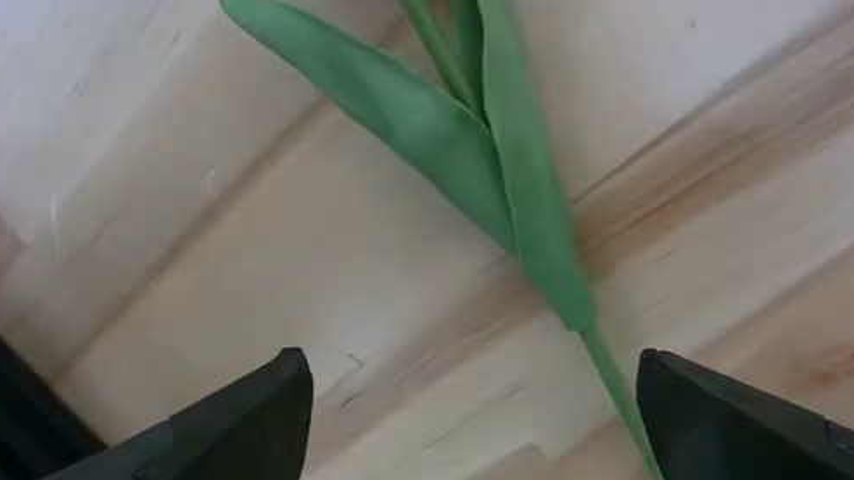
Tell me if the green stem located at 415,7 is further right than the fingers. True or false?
false

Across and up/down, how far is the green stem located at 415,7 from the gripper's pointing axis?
1.3 centimeters left / 6.8 centimeters up

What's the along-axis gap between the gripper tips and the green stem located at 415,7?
3.1 centimeters

